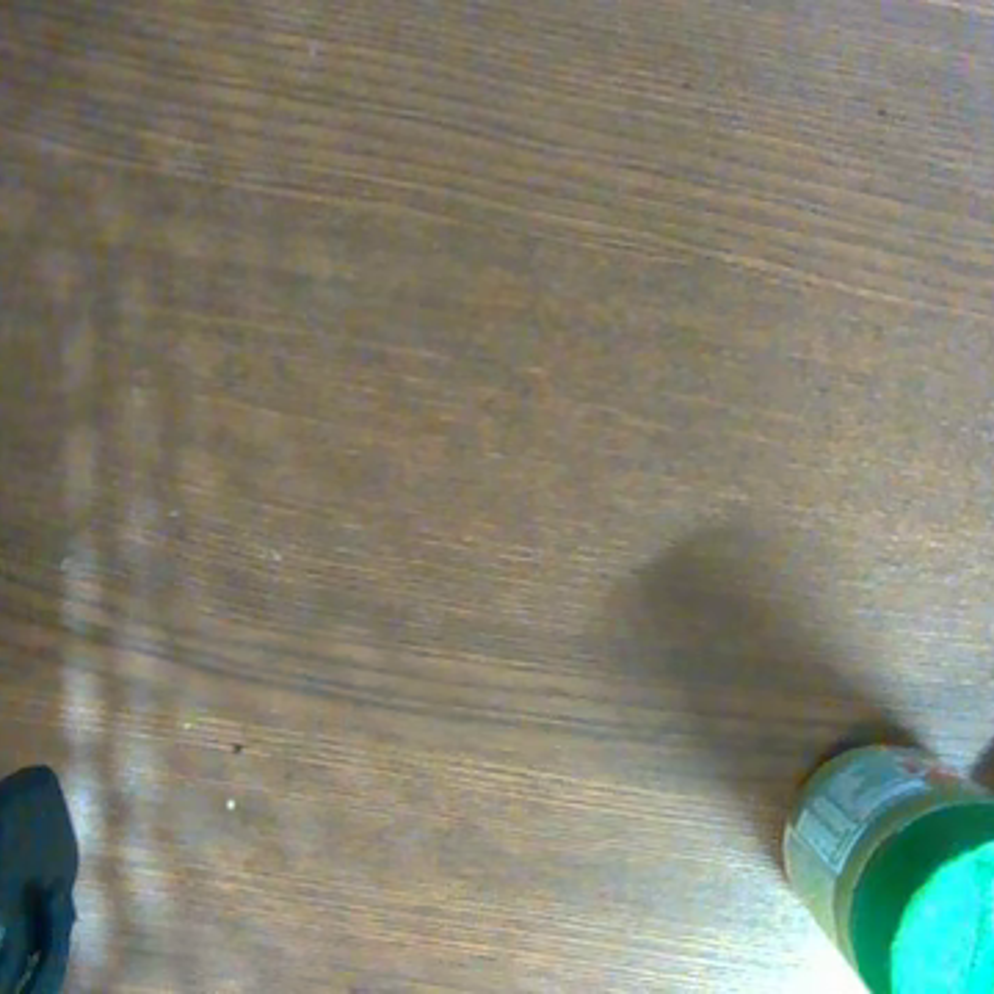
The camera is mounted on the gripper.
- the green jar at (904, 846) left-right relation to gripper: right
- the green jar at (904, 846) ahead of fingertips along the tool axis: 4.0 in
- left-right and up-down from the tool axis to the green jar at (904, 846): 3.9 in right, 4.5 in down
